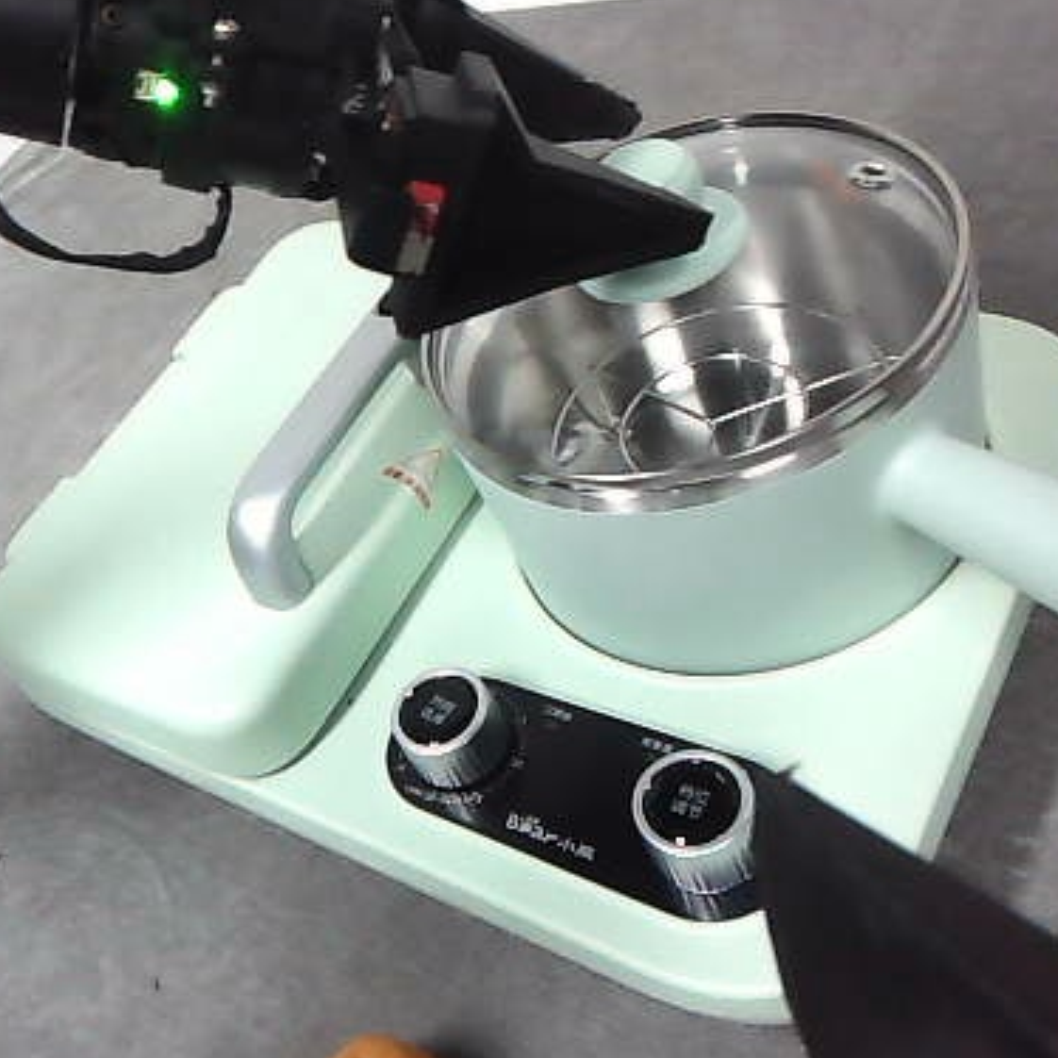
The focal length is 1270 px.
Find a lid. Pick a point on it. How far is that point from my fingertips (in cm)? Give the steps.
Where the fingertips would meet: at (358, 822), depth ~ 12.3 cm
Lid: at (717, 366), depth ~ 36.7 cm
Forward = object depth - fingertip depth = 36.7 - 12.3 = 24.4 cm
Right of the fingertips ~ 10.5 cm
Down from the fingertips ~ -7.3 cm
Straight-line distance = sqrt(forward**2 + right**2 + down**2) = sqrt(24.4**2 + 10.5**2 + (-7.3)**2) = 27.5 cm
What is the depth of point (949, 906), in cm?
9.4
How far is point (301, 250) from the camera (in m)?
0.58
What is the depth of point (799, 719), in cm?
36.8
